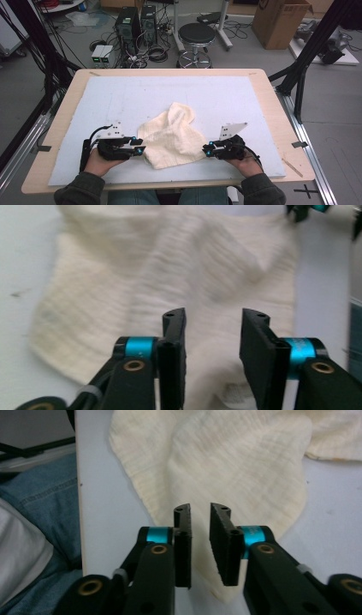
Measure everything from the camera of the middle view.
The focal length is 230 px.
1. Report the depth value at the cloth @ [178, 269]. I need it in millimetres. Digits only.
174
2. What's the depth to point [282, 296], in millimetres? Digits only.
226
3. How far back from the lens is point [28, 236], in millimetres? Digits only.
246
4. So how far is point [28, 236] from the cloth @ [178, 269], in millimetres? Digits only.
174
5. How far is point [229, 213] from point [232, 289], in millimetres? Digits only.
164
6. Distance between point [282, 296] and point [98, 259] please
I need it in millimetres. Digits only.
175
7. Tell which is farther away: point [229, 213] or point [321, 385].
point [229, 213]
